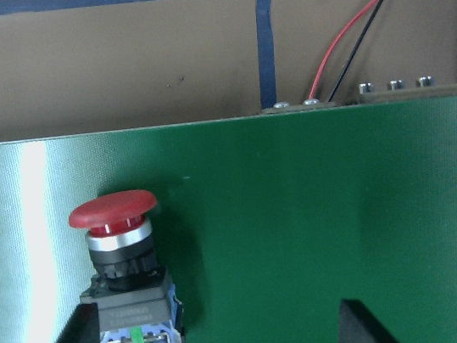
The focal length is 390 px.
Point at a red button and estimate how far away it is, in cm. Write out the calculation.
Position in the image: (113, 214)
Edge pixels: (70, 224), (156, 203)
Span in the image = √((156 − 70)² + (224 − 203)²) = 89 px
Physical span ≈ 3.9 cm
Distance = focal length × physical span / span in the image = 390 × 3.9 / 89 = 17.1 cm
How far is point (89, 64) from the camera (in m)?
0.258
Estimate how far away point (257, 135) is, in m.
0.187
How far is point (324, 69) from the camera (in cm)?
25.2
